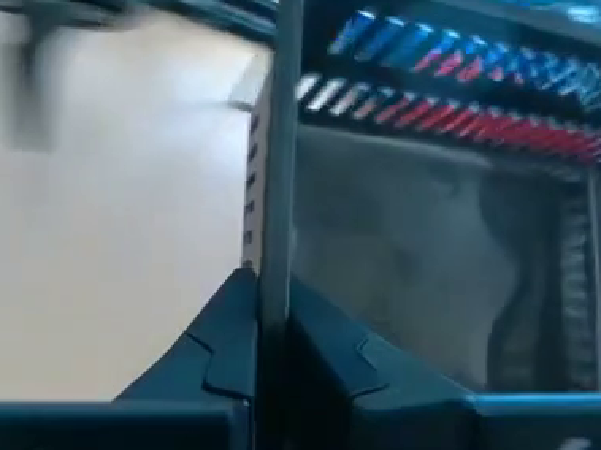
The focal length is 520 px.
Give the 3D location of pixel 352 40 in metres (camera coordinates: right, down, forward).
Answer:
(0.014, -0.052, 0.147)

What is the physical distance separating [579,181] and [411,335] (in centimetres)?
10.7

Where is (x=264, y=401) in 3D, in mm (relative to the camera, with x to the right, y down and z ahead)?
(-6, 30, 88)

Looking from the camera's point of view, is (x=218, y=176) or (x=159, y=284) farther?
(x=218, y=176)

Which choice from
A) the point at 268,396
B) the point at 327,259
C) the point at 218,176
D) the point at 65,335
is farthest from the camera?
the point at 218,176

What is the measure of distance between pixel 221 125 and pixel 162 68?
0.082 m

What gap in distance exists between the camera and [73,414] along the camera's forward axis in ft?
0.107

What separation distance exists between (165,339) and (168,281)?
4.6 cm

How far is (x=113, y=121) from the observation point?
16.93 inches

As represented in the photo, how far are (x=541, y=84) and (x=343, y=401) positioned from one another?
5.93 inches

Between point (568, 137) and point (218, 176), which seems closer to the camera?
point (568, 137)

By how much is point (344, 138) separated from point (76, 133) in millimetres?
294

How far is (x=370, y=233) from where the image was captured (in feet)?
0.616

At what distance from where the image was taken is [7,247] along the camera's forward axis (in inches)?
12.92

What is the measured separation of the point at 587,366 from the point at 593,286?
0.105 ft

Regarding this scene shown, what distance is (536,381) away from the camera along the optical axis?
8.19 inches

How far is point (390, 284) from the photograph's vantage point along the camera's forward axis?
0.616 feet

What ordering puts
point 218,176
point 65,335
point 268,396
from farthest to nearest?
point 218,176
point 65,335
point 268,396

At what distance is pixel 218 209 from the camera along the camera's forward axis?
0.446m

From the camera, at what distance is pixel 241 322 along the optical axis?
80 millimetres

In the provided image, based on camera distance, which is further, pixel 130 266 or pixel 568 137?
pixel 130 266

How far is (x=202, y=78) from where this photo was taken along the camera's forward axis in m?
0.518

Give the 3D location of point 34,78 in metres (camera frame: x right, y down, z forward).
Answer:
(-0.146, -0.081, 0.264)
